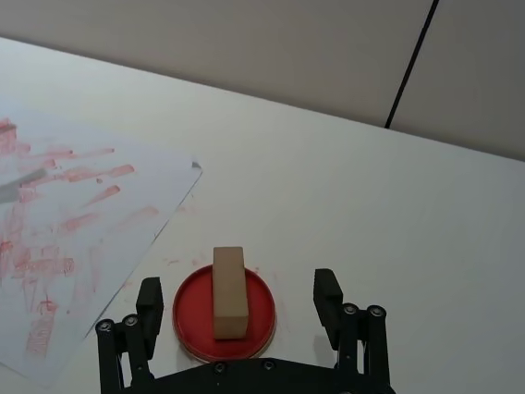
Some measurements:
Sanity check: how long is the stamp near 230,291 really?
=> 5.6 centimetres
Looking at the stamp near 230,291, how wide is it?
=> 2.0 centimetres
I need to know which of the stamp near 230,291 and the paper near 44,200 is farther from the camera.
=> The paper
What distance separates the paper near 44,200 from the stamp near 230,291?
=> 18.9 centimetres
